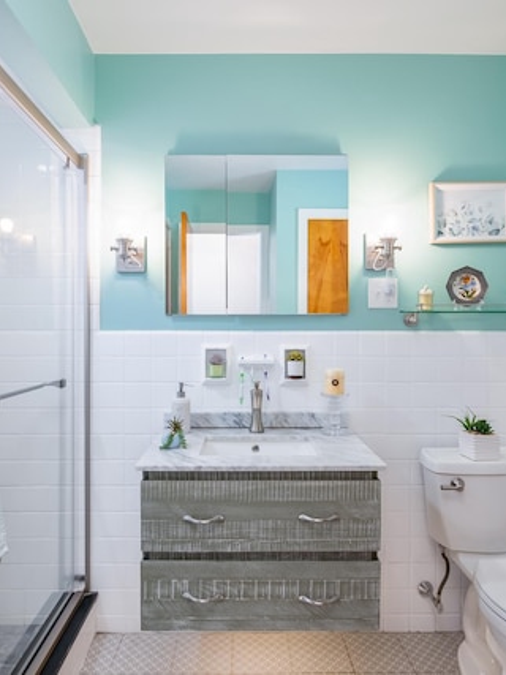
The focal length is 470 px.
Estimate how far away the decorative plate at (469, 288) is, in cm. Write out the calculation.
Endpoints: (446, 285), (488, 285)
Actual span ~ 17.9 cm
Span in pixels = 488 - 446 = 42 px
Distance from the camera = focal length * actual span / span in pixels = 470 * 17.9 / 42 = 200.3 cm
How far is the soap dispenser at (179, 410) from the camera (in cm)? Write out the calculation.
Endpoints: (183, 382), (185, 432)
Actual span ~ 20.3 cm
Span in pixels = sqrt((185 - 183)**2 + (432 - 382)**2) = 50 px
Distance from the camera = focal length * actual span / span in pixels = 470 * 20.3 / 50 = 190.8 cm
